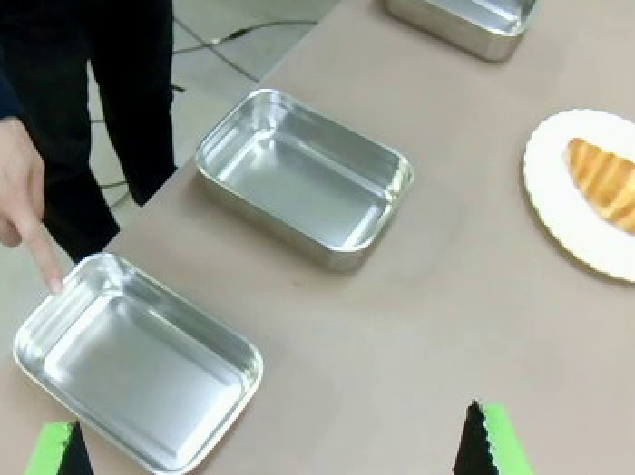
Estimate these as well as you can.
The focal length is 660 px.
Prompt: Is it the point at (214, 414) or the point at (619, 252) that's farther from the camera?
Response: The point at (619, 252)

Prompt: Would you say the point at (126, 267) sits under 30 cm away from the camera? Reply YES or NO.
Response: NO

Prompt: What distance is the point at (305, 140) from the camera at? Answer in cm.
Response: 67.1 cm

Prompt: Find the depth of the point at (548, 151). Answer in cm.
Response: 70.0 cm

Prompt: What's the range from the camera to the point at (563, 184)? Answer in cm.
Response: 68.0 cm

Prompt: does the point at (401, 140) sit further than 30 cm away from the lens
Reply YES or NO.
Response: YES

